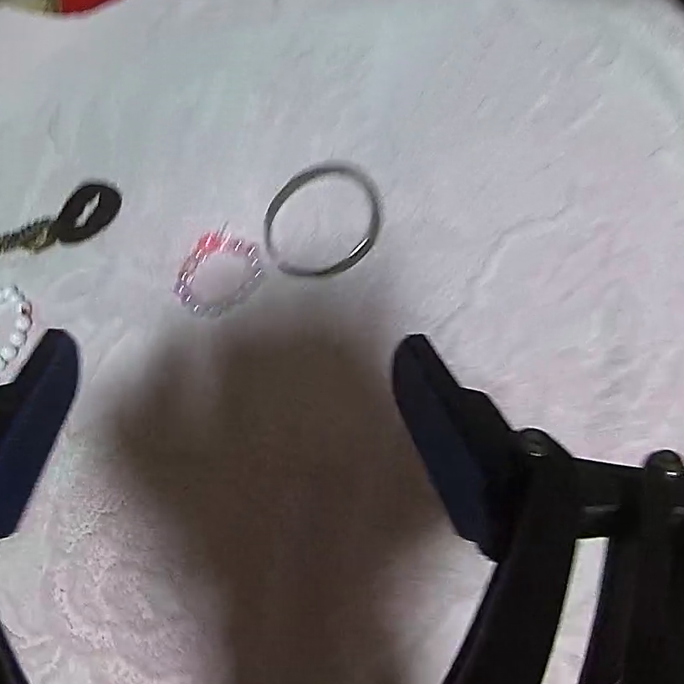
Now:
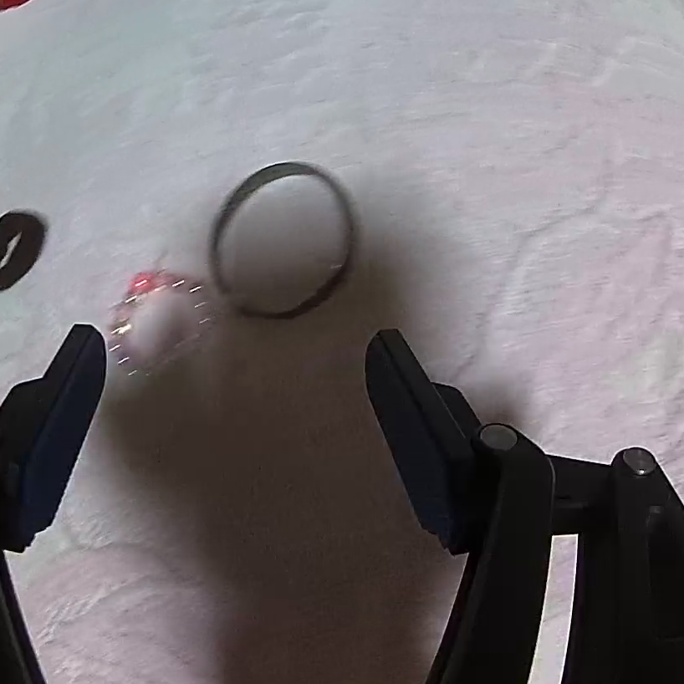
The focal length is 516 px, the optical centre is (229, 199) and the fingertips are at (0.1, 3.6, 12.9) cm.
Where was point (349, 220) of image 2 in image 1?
[376, 209]
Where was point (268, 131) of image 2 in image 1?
[317, 141]
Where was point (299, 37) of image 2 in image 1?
[346, 73]
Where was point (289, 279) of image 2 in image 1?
[326, 248]
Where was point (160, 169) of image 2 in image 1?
[225, 162]
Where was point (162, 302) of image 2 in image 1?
[223, 259]
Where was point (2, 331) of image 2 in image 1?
[75, 274]
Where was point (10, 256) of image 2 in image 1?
[88, 217]
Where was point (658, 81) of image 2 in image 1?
[622, 130]
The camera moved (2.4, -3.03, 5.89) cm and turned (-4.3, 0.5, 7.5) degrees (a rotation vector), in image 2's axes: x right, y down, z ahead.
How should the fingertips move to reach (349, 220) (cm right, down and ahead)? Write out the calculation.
In image 1: (376, 209)
Lens distortion: small
Without the rotation = (376, 209) rotated by (4.3, -0.5, -7.5) degrees = (369, 151)
Parallax in y = 151 − 220 = -69 px
Pixels from centre = 151 − 199 = -48 px
Depth = (focal length × move down − pixels from centre × move ahead) ÷ parallax = (516 × (-3.03) − (-48) × 5.89) ÷ (-69) = (-1563.48 − (-282.72)) ÷ (-69) = -1280.76 ÷ (-69) = 18.6 cm
Right of the camera = (x − centre x) × depth ÷ focal length = (349 − 229) × 18.6 ÷ 516 = 4.3 cm
Down from the camera = (y − centre y) × depth ÷ focal length = (220 − 199) × 18.6 ÷ 516 = 0.8 cm
From the fingertips = (right, down, depth) − fingertips = (4.3, 0.8, 18.6) − (0.1, 3.6, 12.9) = (4.2, -2.8, 5.7) cm
Would closing now pinch that exact spot? no
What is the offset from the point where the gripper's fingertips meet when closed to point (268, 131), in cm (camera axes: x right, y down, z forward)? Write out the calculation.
In image 1: (317, 141)
Lens distortion: small
Without the rotation = (317, 141) rotated by (4.3, -0.5, -7.5) degrees = (302, 91)
Parallax in y = 91 − 131 = -40 px
Pixels from centre = 91 − 199 = -108 px
Depth = (focal length × move down − pixels from centre × move ahead) ÷ parallax = (516 × (-3.03) − (-108) × 5.89) ÷ (-40) = (-1563.48 − (-636.12)) ÷ (-40) = -927.36 ÷ (-40) = 23.2 cm
Right of the camera = (x − centre x) × depth ÷ focal length = (268 − 229) × 23.2 ÷ 516 = 1.8 cm
Down from the camera = (y − centre y) × depth ÷ focal length = (131 − 199) × 23.2 ÷ 516 = -3.1 cm
From the fingertips = (right, down, depth) − fingertips = (1.8, -3.1, 23.2) − (0.1, 3.6, 12.9) = (1.7, -6.7, 10.3) cm
Would closing now pinch that exact spot? no
